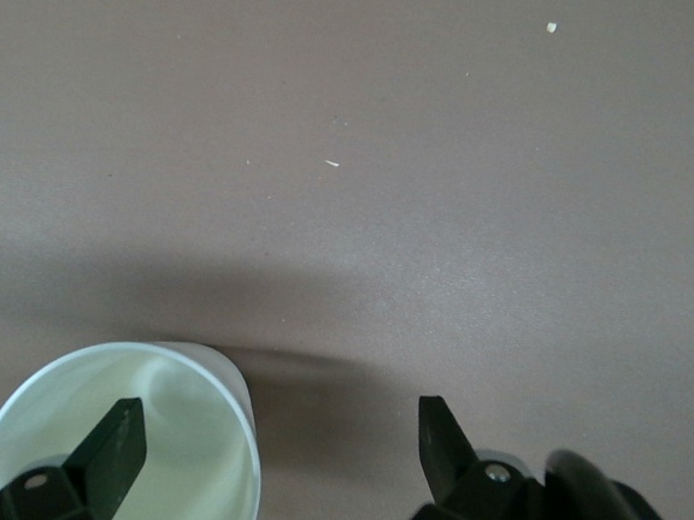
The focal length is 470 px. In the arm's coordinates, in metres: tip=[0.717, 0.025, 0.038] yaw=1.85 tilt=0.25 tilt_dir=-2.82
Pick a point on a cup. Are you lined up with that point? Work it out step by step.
Cup: at (200, 472)
Spot straight below the gripper: (287, 381)
Offset right in the image ≈ -0.038 m
Offset up in the image ≈ -0.038 m
Image right, in the arm's axes = (cos(yaw), sin(yaw)) = (cos(1.85), sin(1.85)) = (-0.276, 0.961)
Image up, in the arm's axes = (-sin(yaw), cos(yaw)) = (-0.961, -0.276)
Move = offset right × image right + offset up × image up = -0.038 × (-0.276, 0.961) + (-0.038) × (-0.961, -0.276) = (0.047, -0.026) m
New position = tip + move = (0.717, 0.025) + (0.047, -0.026) = (0.764, -0.001) m
Distance to move = √(0.047² + (-0.026)²) = 0.054 m
Lined up (within 0.02 m)? 0.054 ≥ 0.02, so no
